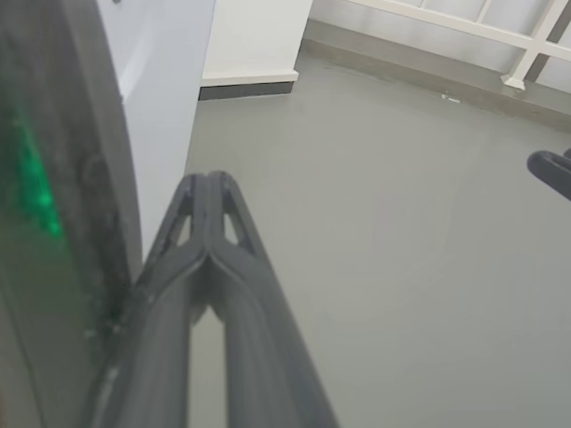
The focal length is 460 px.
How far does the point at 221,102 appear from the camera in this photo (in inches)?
50.20

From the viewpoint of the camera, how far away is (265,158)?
111.4cm

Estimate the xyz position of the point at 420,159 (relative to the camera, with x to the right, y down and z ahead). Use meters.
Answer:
(0.362, -0.151, 1.305)

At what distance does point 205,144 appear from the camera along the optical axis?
3.558 ft

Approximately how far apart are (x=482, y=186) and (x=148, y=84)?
1.047 meters

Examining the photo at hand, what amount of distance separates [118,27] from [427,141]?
1146 millimetres

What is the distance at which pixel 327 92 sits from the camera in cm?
150.9

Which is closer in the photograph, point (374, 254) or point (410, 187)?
point (374, 254)

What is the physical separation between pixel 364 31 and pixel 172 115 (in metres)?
1.637

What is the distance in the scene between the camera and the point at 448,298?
3.014ft

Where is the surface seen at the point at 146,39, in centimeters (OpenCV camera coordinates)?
(-13.9, -17.6, 43.3)

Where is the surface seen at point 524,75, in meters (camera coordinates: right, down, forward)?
(0.940, -0.554, 1.898)

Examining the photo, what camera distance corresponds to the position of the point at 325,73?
1635 millimetres

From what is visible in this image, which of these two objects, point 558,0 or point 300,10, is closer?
point 300,10

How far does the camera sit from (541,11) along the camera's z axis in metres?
1.770

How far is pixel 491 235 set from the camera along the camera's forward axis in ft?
3.661

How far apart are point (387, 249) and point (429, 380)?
0.918 feet

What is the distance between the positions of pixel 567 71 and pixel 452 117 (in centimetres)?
67.0

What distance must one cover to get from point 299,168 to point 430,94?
0.829 metres

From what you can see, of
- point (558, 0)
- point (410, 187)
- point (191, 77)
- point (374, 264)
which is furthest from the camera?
point (558, 0)

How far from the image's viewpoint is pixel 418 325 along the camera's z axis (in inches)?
33.31

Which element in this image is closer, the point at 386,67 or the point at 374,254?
the point at 374,254

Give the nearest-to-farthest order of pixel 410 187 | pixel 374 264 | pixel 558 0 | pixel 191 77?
pixel 191 77
pixel 374 264
pixel 410 187
pixel 558 0
